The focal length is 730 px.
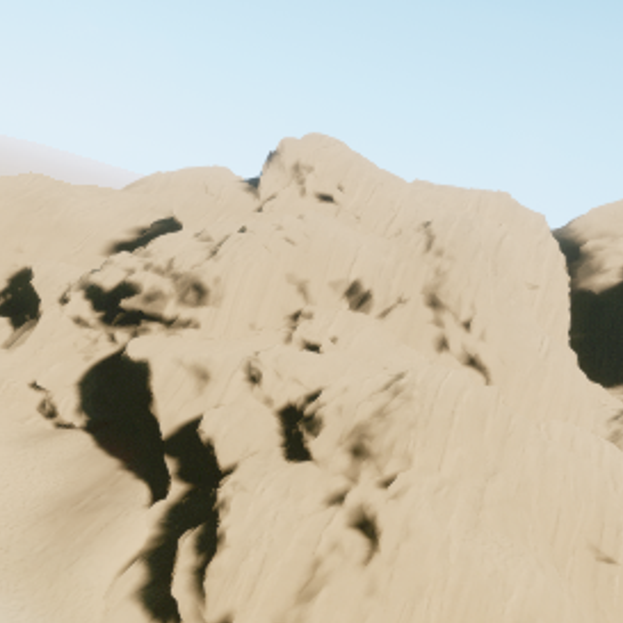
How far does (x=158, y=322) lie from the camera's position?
175 feet

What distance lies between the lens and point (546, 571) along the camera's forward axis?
32040mm

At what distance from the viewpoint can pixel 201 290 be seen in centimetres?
5220

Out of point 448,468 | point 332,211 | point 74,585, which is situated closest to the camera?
point 74,585

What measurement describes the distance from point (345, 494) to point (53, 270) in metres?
37.3

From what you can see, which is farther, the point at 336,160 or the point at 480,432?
the point at 336,160

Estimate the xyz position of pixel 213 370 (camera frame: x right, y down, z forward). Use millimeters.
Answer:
(-6289, 3536, 44942)

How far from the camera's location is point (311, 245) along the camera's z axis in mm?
54106

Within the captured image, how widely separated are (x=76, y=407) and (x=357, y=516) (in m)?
24.6

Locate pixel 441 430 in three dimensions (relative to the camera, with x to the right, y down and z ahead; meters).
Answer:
(5.74, 5.38, 36.16)

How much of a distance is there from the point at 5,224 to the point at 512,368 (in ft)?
154

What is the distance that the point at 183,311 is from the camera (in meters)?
52.5

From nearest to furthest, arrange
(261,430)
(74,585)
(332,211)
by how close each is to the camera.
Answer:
(74,585) → (261,430) → (332,211)

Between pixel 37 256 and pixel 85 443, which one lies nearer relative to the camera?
pixel 85 443

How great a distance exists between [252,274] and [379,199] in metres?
17.6

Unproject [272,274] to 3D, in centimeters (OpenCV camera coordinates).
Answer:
(-314, -279, 5340)

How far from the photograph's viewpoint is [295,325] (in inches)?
2087

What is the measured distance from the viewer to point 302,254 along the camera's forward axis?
177 feet

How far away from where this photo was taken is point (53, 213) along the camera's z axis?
229 ft

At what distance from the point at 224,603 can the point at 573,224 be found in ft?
197

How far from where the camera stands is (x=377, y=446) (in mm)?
36227

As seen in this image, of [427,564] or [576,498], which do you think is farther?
[576,498]

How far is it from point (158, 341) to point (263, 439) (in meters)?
14.1
